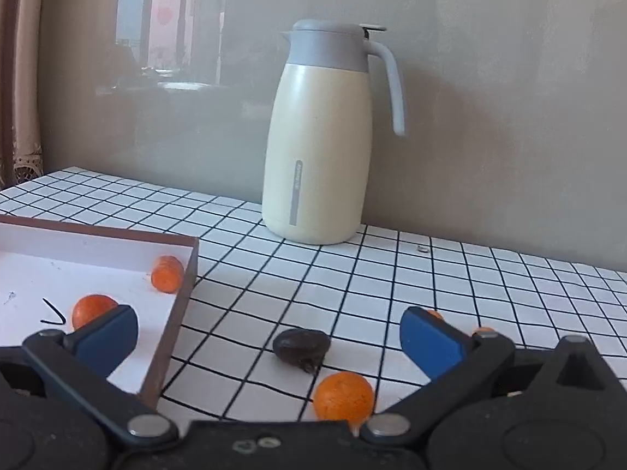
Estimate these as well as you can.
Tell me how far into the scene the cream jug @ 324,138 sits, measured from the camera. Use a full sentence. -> The cream jug @ 324,138 is at a depth of 45.7 cm.
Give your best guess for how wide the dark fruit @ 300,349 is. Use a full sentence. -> A gripper closing on the dark fruit @ 300,349 needs an opening of about 4.0 cm.
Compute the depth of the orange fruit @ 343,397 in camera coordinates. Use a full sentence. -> The orange fruit @ 343,397 is at a depth of 22.9 cm.
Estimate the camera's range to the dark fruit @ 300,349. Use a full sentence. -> The z-distance from the camera to the dark fruit @ 300,349 is 28.5 cm.
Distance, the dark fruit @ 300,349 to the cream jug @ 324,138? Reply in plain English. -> Straight-line distance, the dark fruit @ 300,349 to the cream jug @ 324,138: 25.6 cm.
